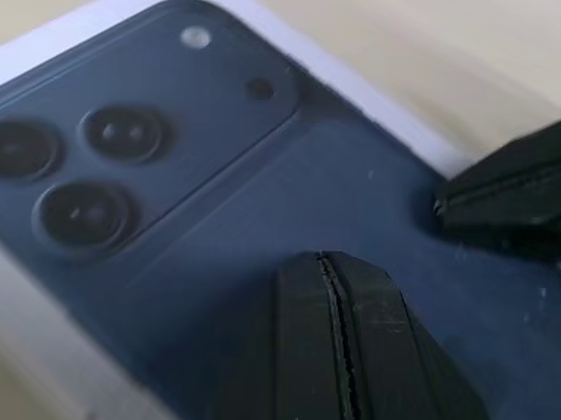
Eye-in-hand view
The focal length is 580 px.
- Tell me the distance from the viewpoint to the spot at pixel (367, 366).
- 6.6cm.
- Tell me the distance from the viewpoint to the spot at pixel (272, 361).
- 6.7cm.
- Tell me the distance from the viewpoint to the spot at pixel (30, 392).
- 8.2cm.
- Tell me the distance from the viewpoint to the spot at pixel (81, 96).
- 11.8cm.
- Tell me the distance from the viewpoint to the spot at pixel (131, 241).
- 10.0cm.
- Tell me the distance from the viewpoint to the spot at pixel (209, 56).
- 13.5cm.
